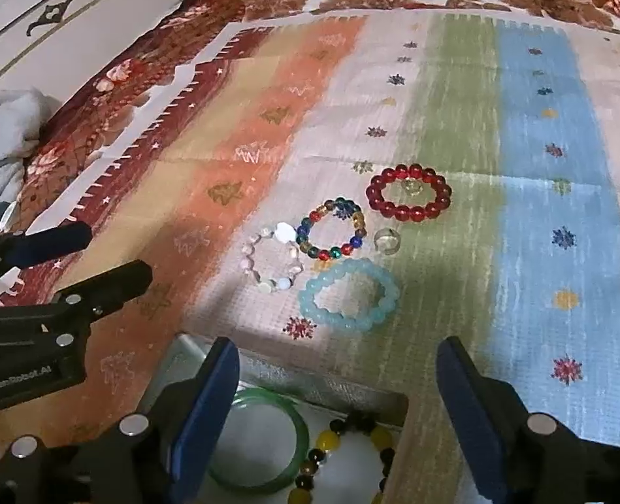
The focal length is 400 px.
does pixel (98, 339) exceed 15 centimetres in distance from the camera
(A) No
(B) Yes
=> B
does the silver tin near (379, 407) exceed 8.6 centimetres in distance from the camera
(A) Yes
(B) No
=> A
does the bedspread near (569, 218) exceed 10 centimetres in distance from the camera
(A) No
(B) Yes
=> B
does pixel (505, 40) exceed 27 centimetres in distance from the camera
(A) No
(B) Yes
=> B
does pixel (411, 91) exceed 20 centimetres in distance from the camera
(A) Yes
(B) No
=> A
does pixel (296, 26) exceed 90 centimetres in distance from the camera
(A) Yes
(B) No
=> B
